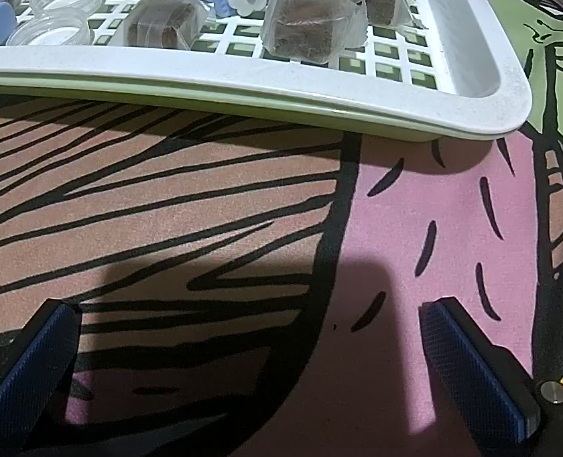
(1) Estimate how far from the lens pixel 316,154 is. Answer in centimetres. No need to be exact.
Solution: Pixel 316,154 sits about 15cm away.
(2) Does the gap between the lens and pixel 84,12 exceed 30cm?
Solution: No
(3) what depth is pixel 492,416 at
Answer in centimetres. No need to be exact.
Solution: Its depth is about 7cm.
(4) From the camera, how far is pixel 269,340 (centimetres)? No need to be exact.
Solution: 11cm.
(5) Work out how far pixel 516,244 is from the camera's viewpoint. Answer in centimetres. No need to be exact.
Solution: Estimated at 13cm.
